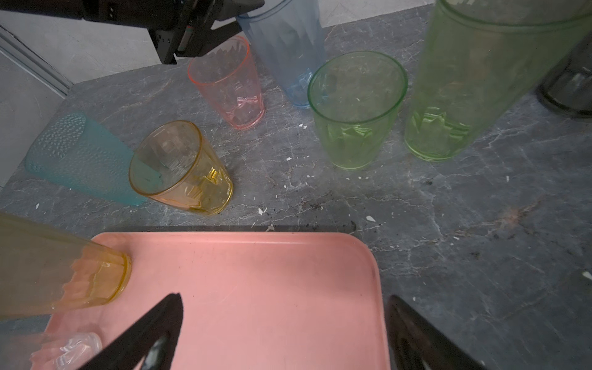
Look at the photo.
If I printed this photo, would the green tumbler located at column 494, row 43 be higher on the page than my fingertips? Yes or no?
Yes
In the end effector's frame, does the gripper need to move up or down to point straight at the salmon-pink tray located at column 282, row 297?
Down
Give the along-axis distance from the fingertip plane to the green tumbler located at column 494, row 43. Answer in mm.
75 millimeters
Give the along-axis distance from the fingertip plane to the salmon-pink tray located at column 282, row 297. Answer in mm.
76 millimeters
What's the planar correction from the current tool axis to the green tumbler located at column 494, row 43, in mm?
Right by 121 millimeters, then up by 102 millimeters
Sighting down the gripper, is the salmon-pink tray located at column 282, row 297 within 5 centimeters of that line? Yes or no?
No
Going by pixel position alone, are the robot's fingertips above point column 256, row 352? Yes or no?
Yes
